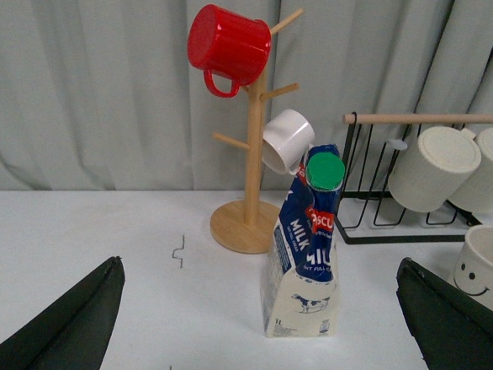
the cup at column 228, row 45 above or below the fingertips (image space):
above
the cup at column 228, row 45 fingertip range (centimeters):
29
